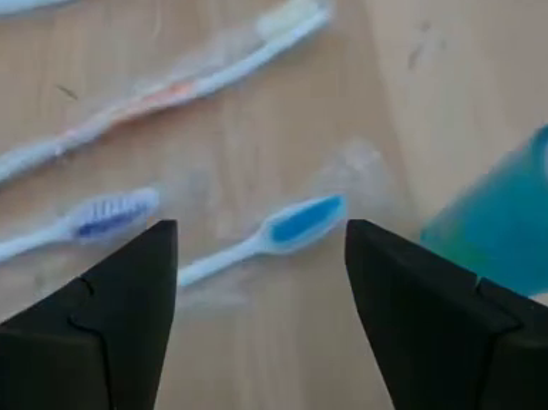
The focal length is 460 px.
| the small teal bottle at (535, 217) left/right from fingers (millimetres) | right: 61 |
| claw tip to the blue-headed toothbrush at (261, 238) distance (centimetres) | 4.8 |
